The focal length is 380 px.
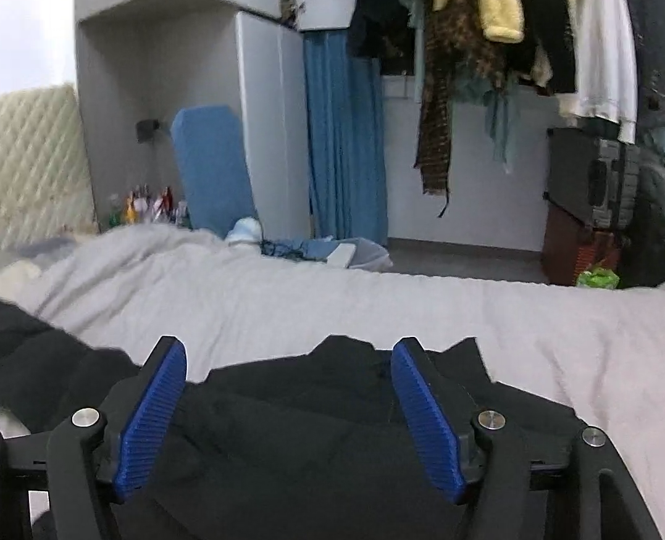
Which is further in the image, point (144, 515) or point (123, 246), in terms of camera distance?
point (123, 246)

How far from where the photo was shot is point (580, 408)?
0.418m

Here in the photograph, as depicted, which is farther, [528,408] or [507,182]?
[507,182]

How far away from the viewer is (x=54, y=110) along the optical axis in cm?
86.0

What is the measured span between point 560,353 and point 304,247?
3.052 ft

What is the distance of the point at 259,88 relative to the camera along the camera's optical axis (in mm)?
1343

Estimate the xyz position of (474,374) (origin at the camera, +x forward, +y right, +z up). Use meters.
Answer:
(0.450, 0.184, -0.134)

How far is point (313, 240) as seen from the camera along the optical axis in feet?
4.442

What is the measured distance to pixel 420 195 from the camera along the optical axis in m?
2.163

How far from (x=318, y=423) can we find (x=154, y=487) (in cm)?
17.6

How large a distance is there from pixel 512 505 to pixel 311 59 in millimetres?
2132

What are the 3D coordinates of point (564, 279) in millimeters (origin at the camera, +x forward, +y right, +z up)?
(1709, 1215, -69)

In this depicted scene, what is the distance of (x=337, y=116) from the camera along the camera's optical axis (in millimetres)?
1930

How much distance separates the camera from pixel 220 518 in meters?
0.258

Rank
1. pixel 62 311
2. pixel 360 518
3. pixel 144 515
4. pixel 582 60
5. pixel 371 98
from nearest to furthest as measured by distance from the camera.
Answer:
pixel 360 518 < pixel 144 515 < pixel 62 311 < pixel 582 60 < pixel 371 98

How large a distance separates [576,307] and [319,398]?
55.5 cm

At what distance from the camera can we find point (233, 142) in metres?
1.209

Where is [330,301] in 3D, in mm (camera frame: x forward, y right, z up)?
(717, -4, -59)

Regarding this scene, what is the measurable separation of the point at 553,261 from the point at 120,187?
216.9 centimetres

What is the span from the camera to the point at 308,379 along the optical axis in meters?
0.456

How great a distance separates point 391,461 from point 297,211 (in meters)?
1.751

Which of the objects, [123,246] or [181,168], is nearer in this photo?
[123,246]

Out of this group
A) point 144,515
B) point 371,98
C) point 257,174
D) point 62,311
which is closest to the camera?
point 144,515
